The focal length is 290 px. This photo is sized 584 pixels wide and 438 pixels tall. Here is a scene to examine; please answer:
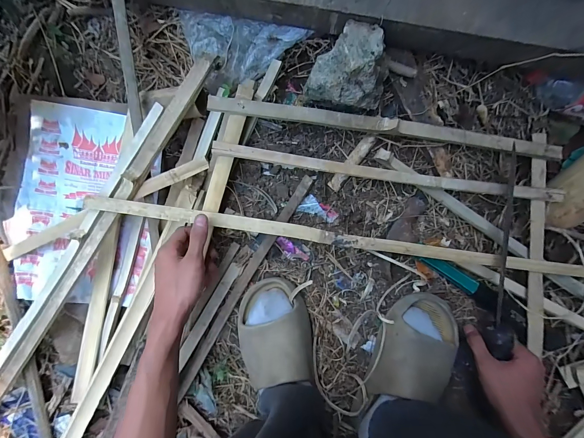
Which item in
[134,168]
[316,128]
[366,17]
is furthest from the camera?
[316,128]

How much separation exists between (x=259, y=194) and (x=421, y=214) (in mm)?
260

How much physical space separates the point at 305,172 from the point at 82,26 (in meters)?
0.416

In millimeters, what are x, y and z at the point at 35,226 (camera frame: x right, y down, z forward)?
(-411, 12, 462)

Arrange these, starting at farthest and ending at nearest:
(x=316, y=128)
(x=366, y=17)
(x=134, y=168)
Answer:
(x=316, y=128)
(x=134, y=168)
(x=366, y=17)

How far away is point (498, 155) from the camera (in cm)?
44.1

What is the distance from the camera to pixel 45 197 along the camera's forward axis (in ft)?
1.532

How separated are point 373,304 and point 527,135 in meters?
0.356

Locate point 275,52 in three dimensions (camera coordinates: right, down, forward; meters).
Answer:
(-0.025, -0.244, 0.421)

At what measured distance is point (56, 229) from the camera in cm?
42.9

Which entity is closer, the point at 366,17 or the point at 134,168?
the point at 366,17

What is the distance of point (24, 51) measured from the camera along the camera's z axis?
0.476 metres

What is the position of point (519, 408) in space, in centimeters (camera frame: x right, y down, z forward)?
(28.3, 23.5, 35.7)

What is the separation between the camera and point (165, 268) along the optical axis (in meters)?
0.361

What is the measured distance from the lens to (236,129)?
0.408 meters

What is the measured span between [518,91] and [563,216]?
7.92 inches

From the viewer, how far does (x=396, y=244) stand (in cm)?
41.4

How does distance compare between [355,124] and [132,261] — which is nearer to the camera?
[355,124]

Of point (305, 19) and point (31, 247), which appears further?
point (31, 247)

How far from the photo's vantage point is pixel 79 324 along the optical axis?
0.478 metres

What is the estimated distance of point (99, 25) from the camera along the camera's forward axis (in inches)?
17.27

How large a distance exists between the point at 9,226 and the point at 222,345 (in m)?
0.389

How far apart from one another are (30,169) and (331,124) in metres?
0.481
